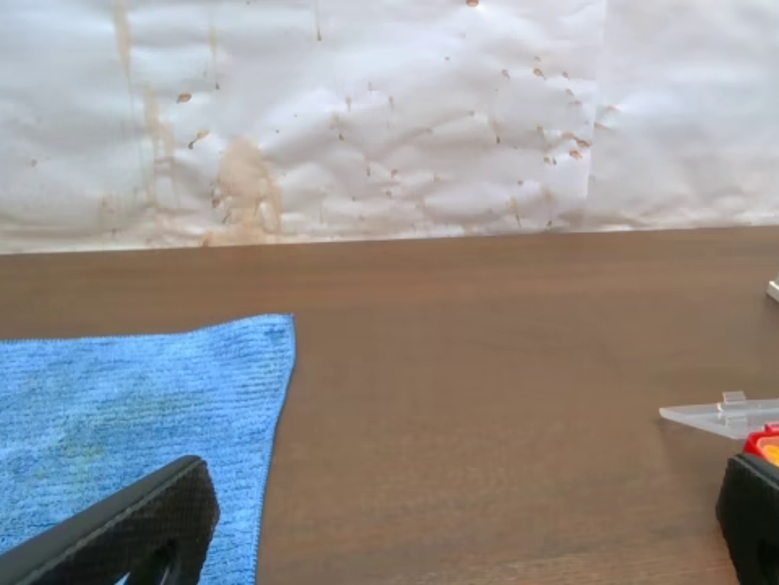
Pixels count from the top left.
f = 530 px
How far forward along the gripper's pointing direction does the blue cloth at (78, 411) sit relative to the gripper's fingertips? 19cm
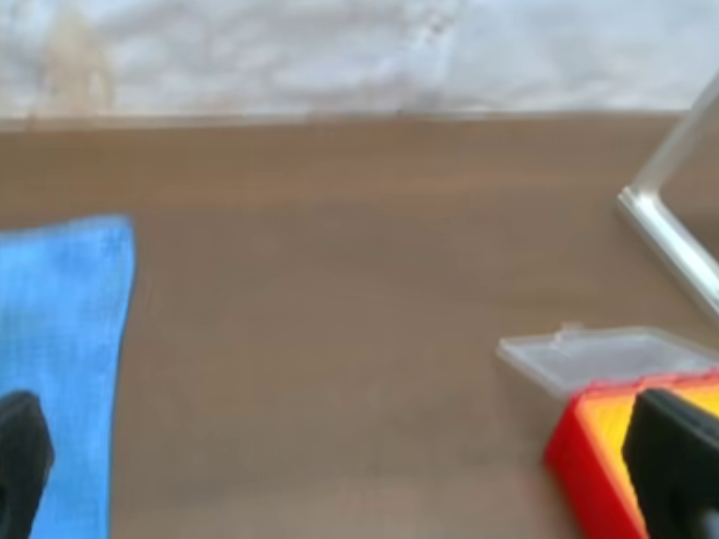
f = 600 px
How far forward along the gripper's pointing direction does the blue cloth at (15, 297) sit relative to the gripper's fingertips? 27cm
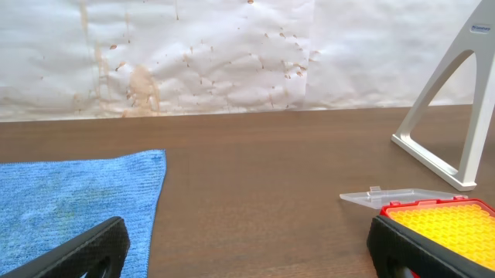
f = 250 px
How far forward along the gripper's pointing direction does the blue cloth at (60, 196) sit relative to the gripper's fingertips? 19cm
